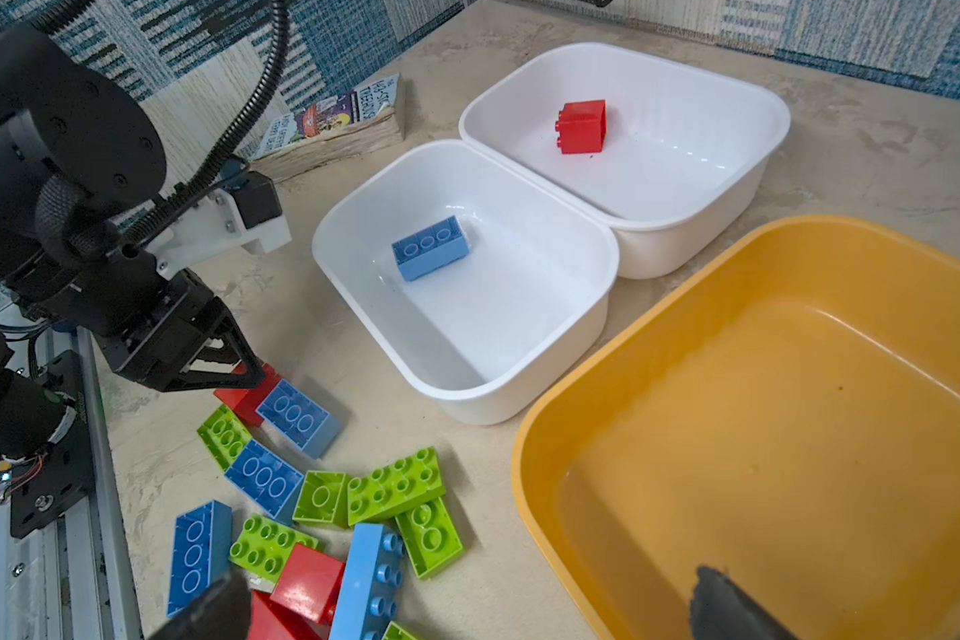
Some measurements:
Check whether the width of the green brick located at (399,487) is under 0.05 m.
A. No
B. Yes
B.

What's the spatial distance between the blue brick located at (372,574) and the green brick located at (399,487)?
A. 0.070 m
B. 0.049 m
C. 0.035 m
B.

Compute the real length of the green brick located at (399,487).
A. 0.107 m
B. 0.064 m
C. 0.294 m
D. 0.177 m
B.

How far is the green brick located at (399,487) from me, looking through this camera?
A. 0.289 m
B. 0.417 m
A.

